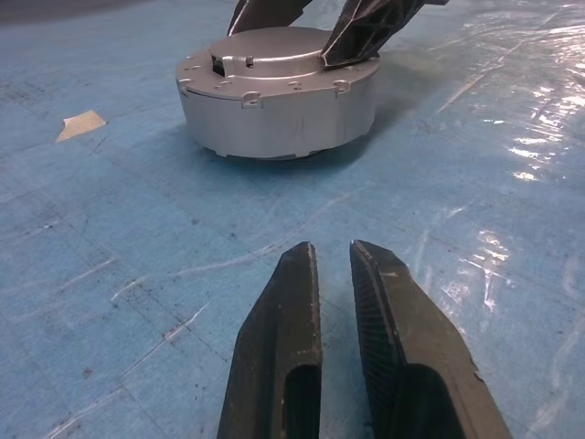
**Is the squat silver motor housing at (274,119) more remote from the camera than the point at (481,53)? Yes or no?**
no

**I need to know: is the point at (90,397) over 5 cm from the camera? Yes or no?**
yes

